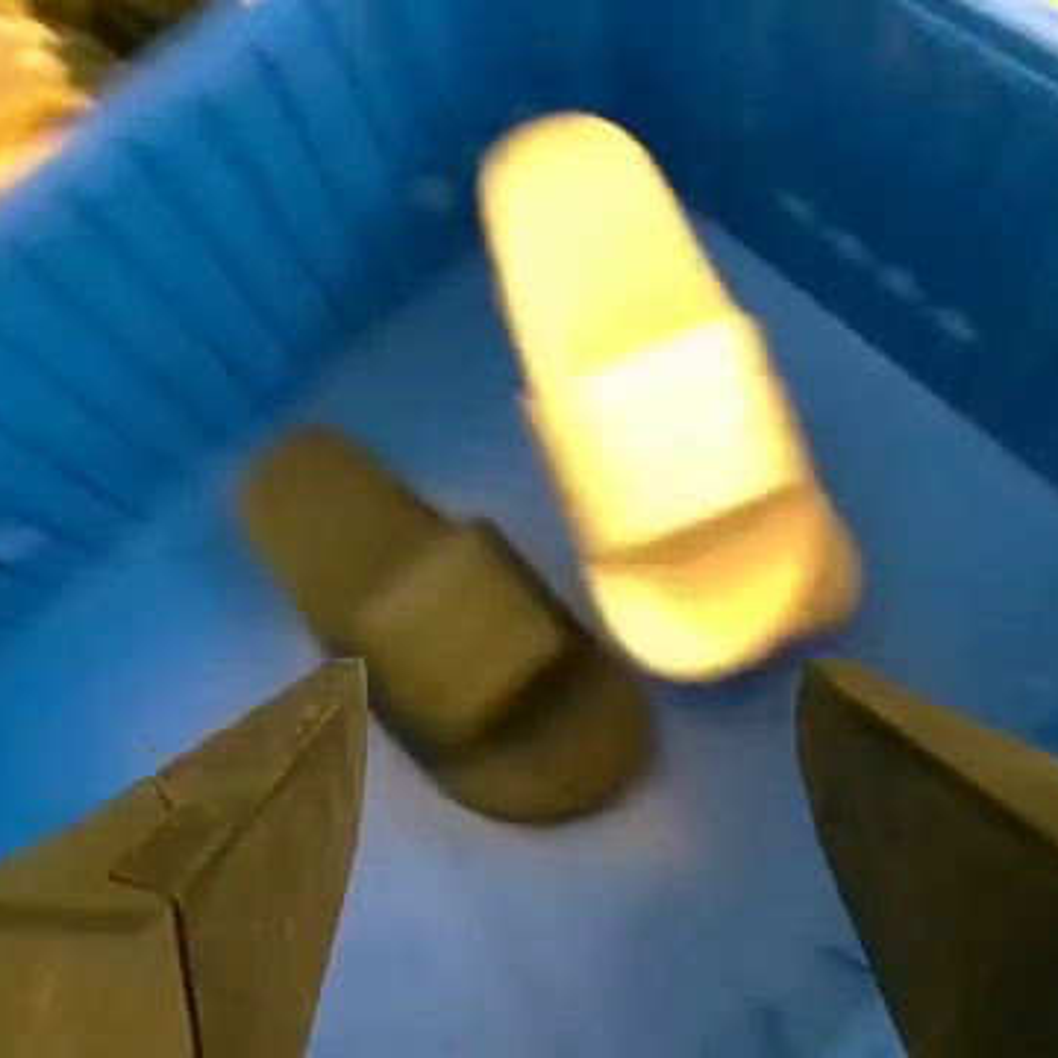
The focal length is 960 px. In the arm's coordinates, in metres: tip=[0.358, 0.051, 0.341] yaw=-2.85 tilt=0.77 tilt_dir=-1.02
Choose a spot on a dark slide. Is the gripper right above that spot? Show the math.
Dark slide: at (442, 636)
Going straight down, the gripper lands at: (693, 855)
Error right in the picture: about -0.109 m
Error up in the picture: about 0.100 m
Picture right, in the arm's axes = (cos(yaw), sin(yaw)) = (cos(-2.85), sin(-2.85)) = (-0.958, -0.287)
Picture up, in the arm's axes = (-sin(yaw), cos(yaw)) = (0.287, -0.958)
Move = error right * picture right + error up * picture up = -0.109 * (-0.958, -0.287) + 0.100 * (0.287, -0.958) = (0.133, -0.065) m
Target = tip + move = (0.358, 0.051) + (0.133, -0.065) = (0.491, -0.014) m
Length of the move = sqrt(0.133^2 + (-0.065)^2) = 0.148 m
Lined up (within 0.02 m)? 0.148 >= 0.02, so no
